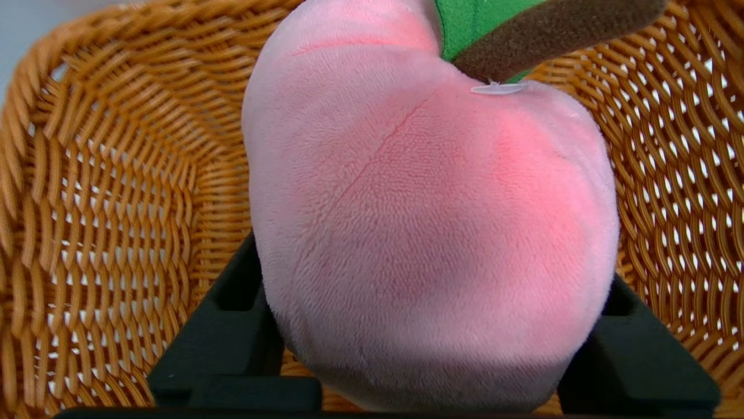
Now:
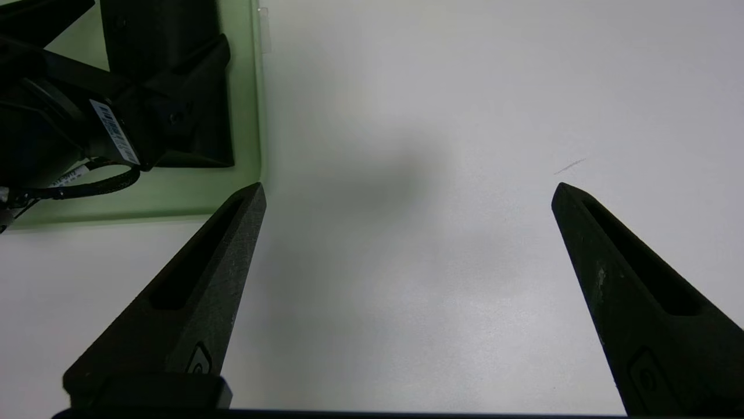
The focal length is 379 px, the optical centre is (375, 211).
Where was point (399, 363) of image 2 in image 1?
out of view
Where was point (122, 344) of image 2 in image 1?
on the gripper
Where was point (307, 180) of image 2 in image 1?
out of view
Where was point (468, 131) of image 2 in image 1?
out of view
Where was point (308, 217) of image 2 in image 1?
out of view
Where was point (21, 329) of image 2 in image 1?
out of view
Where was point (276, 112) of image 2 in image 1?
out of view
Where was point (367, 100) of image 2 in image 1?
out of view
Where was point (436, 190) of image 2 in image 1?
out of view
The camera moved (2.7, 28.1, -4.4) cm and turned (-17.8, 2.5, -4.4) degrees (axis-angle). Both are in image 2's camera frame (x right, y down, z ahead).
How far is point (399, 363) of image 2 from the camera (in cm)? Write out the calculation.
Match in image 1: out of view, so can't triangulate
Depth by eye: about 25.1 cm
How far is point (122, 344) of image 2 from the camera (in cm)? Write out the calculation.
Match in image 1: it moves with the camera, so can't triangulate
Depth by eye: about 6.4 cm
